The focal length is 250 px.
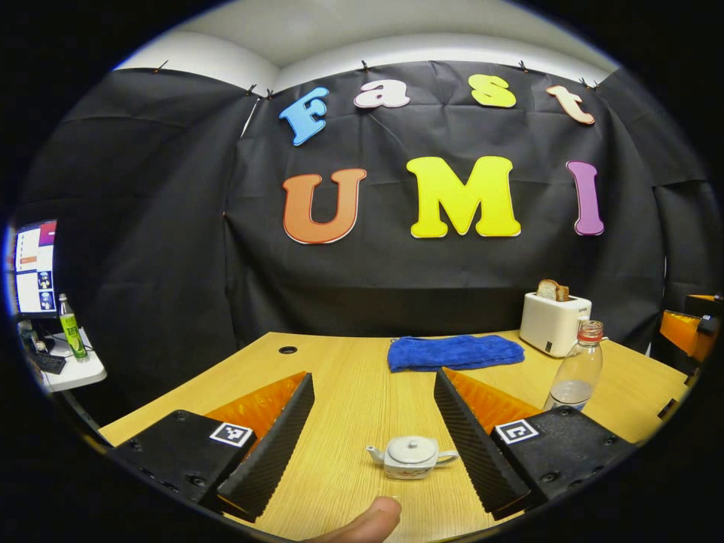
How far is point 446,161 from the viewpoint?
668mm

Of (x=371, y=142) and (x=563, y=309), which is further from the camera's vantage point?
(x=371, y=142)

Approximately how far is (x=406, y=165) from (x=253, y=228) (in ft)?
1.886

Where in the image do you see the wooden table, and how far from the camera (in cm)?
(348, 378), 46.8 cm

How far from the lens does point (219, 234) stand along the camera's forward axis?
30.51 inches

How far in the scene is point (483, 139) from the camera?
63.7cm

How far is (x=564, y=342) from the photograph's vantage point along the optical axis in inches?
15.47

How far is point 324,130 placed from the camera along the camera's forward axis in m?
0.817

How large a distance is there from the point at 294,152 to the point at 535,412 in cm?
102.9

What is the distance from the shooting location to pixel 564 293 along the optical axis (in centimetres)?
45.2

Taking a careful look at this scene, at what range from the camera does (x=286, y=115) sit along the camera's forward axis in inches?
33.33

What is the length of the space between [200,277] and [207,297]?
0.264ft

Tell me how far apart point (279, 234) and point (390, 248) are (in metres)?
0.379

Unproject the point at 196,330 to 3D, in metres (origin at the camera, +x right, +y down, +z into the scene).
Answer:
(-0.571, 0.225, 0.663)

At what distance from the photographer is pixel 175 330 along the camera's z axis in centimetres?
59.0

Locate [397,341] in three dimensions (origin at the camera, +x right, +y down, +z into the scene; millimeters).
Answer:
(91, 208, 605)

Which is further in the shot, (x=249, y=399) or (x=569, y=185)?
(x=569, y=185)

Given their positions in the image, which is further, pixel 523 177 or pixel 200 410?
pixel 523 177
